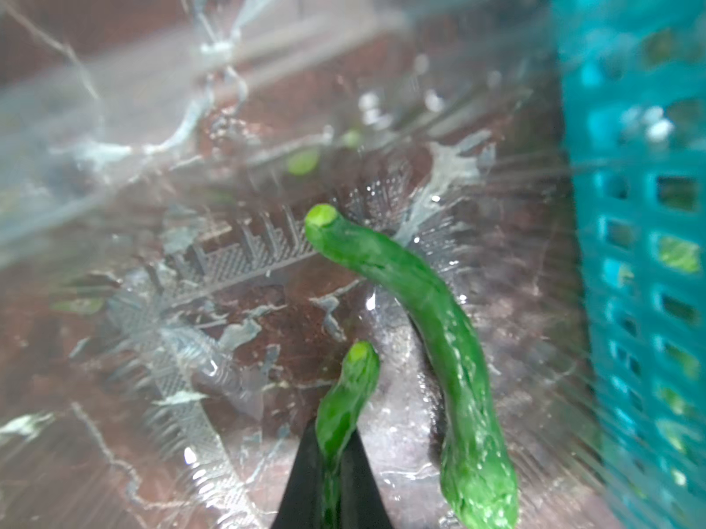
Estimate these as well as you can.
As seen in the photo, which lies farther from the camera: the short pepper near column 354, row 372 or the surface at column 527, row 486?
That would be the surface at column 527, row 486.
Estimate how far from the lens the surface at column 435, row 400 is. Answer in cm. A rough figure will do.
Depth: 10 cm.
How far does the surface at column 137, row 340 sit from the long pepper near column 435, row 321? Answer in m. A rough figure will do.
Roughly 0.08 m in a straight line.
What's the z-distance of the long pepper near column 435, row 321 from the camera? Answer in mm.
84 mm from the camera.
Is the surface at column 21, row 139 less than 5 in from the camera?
yep
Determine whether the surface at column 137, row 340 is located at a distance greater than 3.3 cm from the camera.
yep
